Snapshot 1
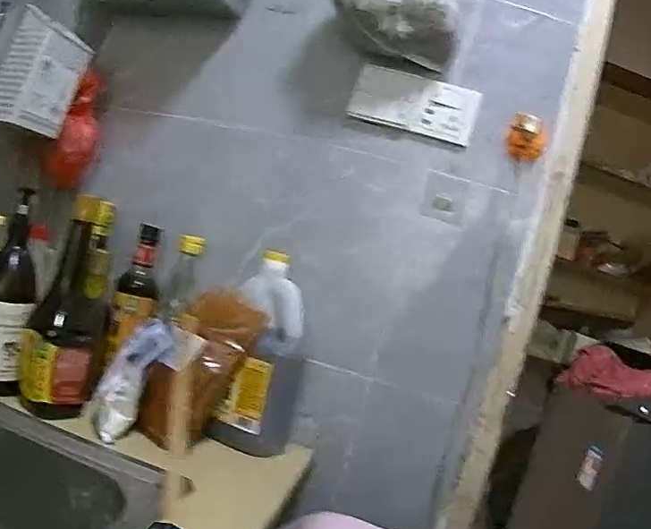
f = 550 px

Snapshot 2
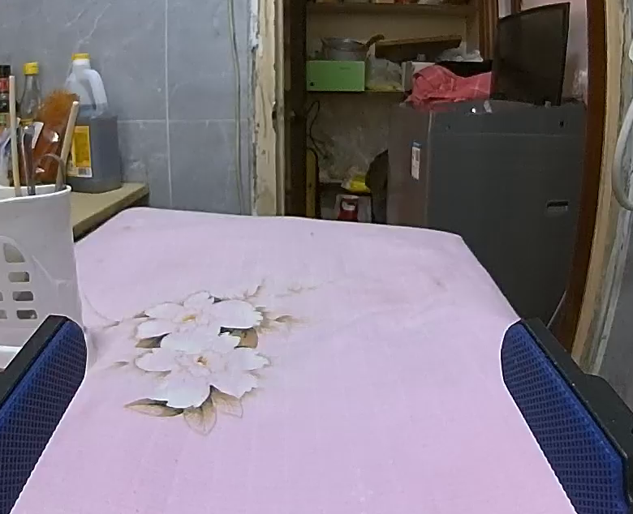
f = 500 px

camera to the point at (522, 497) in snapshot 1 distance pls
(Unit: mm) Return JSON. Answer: {"value_mm": 1429}
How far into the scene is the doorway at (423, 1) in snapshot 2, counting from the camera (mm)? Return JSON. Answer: {"value_mm": 1911}
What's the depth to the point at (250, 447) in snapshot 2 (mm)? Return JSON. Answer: {"value_mm": 267}
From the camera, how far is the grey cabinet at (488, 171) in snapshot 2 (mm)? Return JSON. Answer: {"value_mm": 1239}
